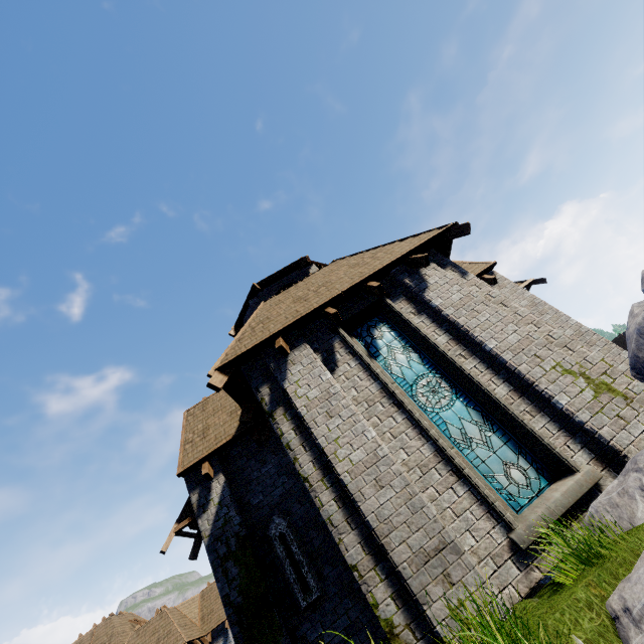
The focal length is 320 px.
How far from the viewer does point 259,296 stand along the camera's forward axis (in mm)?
14305

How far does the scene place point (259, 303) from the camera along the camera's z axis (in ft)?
45.6

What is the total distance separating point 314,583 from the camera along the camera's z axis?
722cm

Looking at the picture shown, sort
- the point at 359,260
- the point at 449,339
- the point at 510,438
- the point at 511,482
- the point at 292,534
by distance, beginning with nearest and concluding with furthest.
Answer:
the point at 511,482 → the point at 510,438 → the point at 449,339 → the point at 292,534 → the point at 359,260

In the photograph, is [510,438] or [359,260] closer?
[510,438]

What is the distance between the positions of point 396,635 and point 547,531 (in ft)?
8.19

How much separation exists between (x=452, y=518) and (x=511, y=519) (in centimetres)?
84

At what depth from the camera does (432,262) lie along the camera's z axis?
8227 millimetres

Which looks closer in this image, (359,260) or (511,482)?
(511,482)

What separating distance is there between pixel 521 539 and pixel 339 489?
2.77 metres

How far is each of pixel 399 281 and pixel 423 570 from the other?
5.77m

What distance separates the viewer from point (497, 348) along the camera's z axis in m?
6.44

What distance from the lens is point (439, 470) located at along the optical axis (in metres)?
5.52

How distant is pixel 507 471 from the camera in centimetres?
548

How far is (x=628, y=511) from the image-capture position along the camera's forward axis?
13.5 feet

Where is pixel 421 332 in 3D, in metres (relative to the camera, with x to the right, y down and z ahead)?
(2.20, 0.23, 7.14)

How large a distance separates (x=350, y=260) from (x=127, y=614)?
40.6 m

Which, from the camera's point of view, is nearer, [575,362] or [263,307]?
[575,362]

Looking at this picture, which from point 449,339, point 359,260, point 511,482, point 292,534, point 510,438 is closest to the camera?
point 511,482

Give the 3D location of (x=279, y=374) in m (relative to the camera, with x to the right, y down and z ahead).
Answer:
(-0.93, 1.15, 7.00)

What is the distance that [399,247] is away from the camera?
8930 mm

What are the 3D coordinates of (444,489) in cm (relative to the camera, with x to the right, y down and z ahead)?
(203, 278, 534)

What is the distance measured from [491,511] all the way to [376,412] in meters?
2.36
